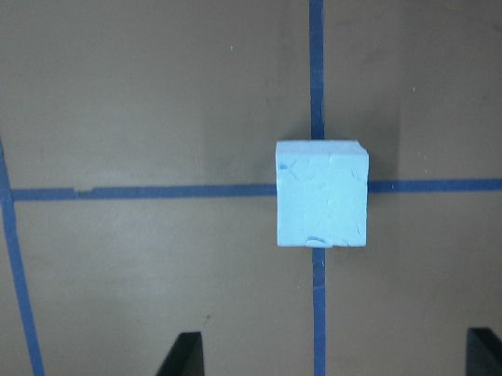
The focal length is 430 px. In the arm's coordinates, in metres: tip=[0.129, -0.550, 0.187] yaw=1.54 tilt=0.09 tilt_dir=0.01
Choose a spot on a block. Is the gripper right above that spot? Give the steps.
Block: pixel (321, 174)
Where the gripper would land: (317, 234)
Error right in the picture ≈ 0.004 m
Error up in the picture ≈ 0.040 m
Picture right, in the arm's axes = (cos(yaw), sin(yaw)) = (cos(1.54), sin(1.54)) = (0.031, 1.000)
Picture up, in the arm's axes = (-sin(yaw), cos(yaw)) = (-1.000, 0.031)
Move = error right × picture right + error up × picture up = 0.004 × (0.031, 1.000) + 0.040 × (-1.000, 0.031) = (-0.040, 0.005) m
Goal = tip + move = (0.129, -0.550) + (-0.040, 0.005) = (0.089, -0.545) m
Distance to move = √((-0.040)² + 0.005²) = 0.040 m
Lined up (within 0.02 m)? 0.040 ≥ 0.02, so no
